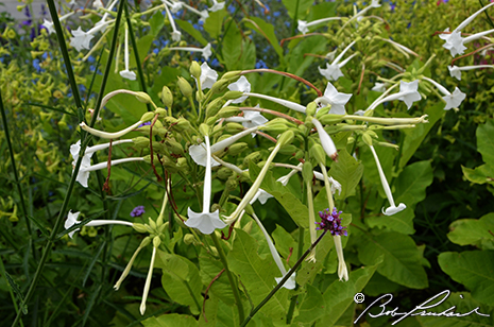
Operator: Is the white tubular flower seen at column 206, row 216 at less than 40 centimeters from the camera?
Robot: no
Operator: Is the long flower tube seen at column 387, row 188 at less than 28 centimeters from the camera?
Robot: no
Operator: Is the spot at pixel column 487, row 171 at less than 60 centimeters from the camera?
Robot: no
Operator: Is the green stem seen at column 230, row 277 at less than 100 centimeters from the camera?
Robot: yes
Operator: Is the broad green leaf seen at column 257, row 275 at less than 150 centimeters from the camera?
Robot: yes
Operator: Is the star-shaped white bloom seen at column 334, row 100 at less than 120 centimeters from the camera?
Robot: yes
